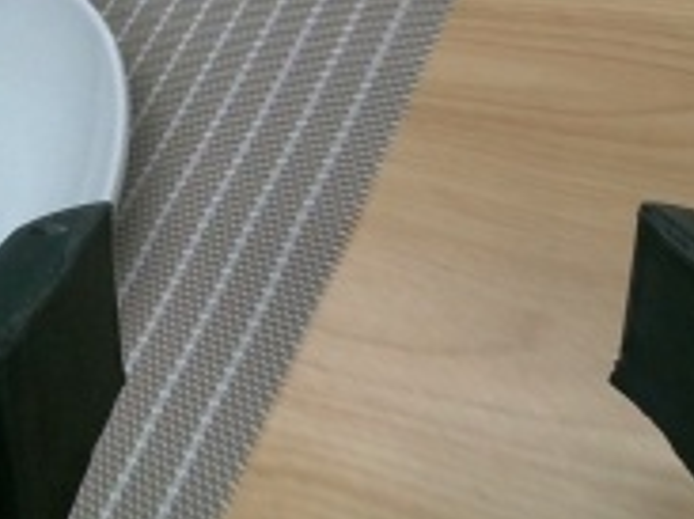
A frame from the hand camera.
Query: Judging by depth only, is point [654, 399] nearer to the viewer than point [24, 123]? Yes or no?
Result: yes
Query: Report the depth value at point [472, 195]. No need to be exact.
Result: 7 inches
Query: Work out which of point [525, 138] and point [377, 475] is closer to the camera.
Result: point [377, 475]
Query: Judge whether point [438, 339] lies more than 3 inches away from the camera. Yes or no?
Result: yes
